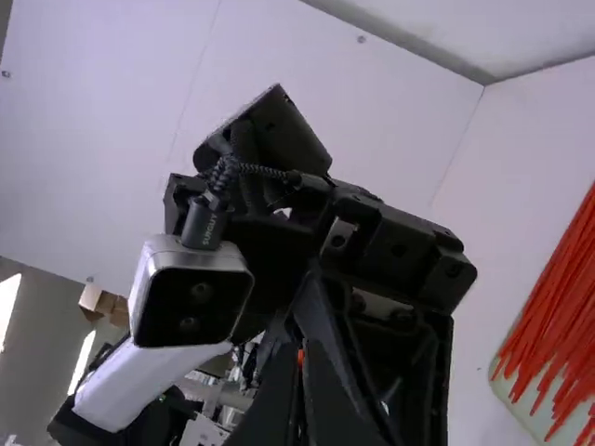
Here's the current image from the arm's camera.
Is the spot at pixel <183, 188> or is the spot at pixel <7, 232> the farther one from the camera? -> spot at pixel <7, 232>
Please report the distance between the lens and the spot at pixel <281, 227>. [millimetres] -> 165
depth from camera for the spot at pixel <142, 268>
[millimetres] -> 140
